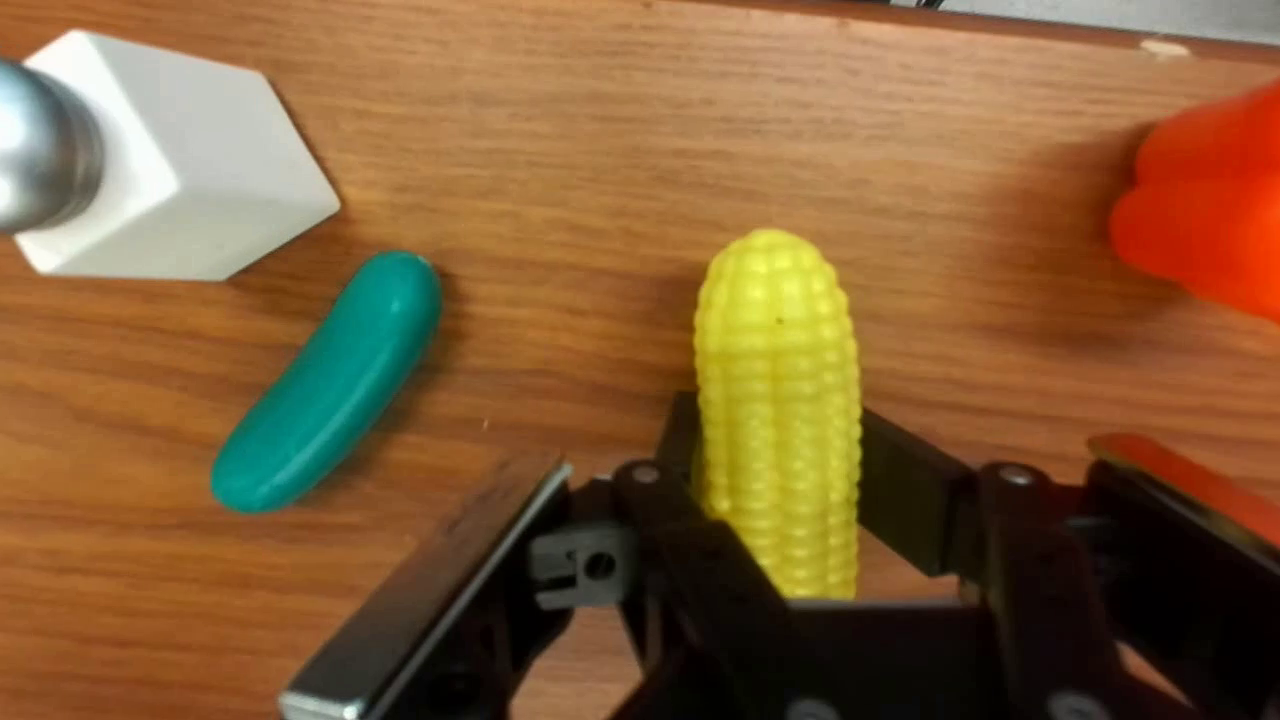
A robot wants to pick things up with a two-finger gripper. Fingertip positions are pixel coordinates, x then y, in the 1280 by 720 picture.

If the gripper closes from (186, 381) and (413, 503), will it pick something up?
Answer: Yes

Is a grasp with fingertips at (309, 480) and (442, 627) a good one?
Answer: No

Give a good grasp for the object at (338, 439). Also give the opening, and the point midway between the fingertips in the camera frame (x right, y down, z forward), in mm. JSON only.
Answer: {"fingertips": [[265, 343], [381, 476]], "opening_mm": 45, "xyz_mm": [-82, 13, 190]}

